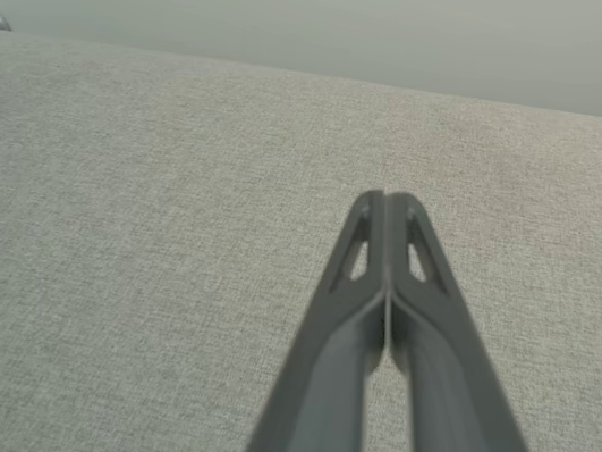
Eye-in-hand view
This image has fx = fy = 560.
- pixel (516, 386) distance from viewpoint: 23.2 cm
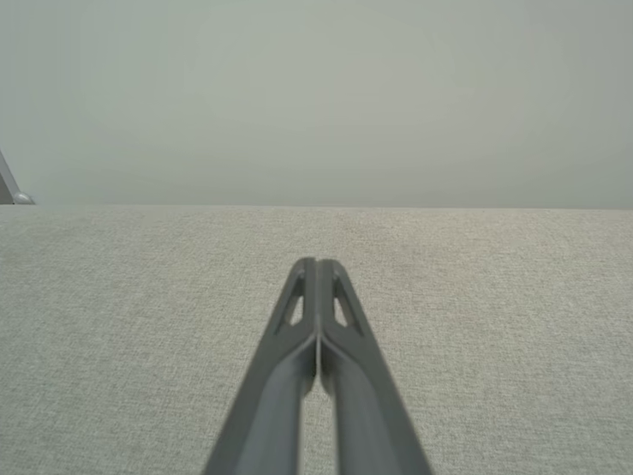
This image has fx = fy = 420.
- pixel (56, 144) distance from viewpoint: 67.1 cm
